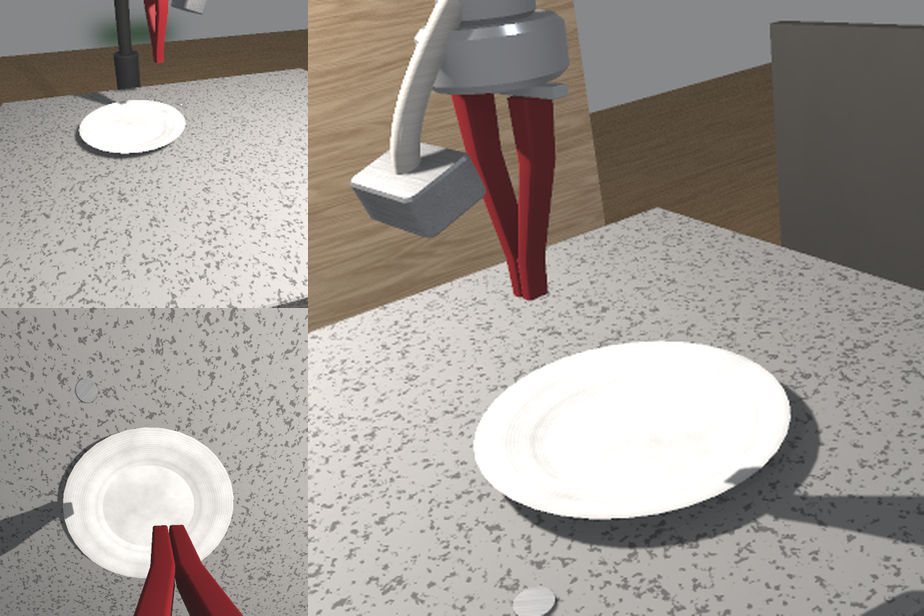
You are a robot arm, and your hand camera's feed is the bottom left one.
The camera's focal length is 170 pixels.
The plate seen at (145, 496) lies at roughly 8.6 inches from the camera.
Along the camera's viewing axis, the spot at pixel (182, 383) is 7.5 inches out.
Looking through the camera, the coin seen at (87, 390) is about 7.2 inches away.
